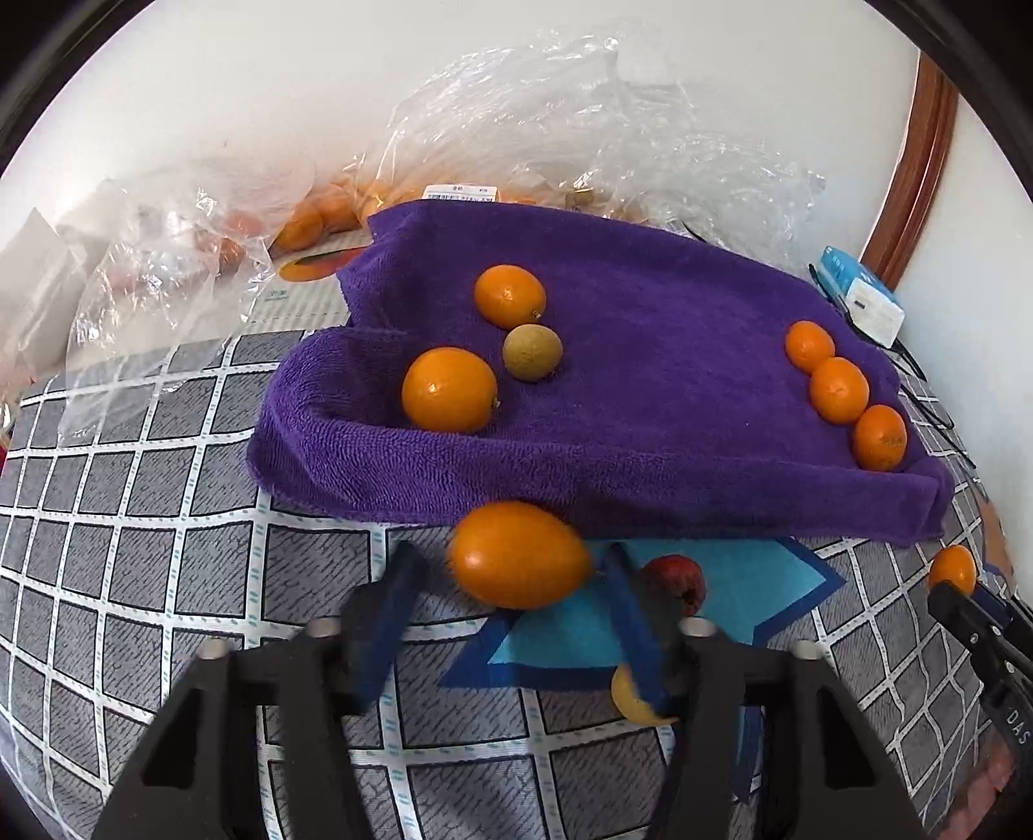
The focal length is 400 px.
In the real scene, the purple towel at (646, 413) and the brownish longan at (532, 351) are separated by 0.06 meters, point to point.
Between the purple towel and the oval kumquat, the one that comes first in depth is the oval kumquat.
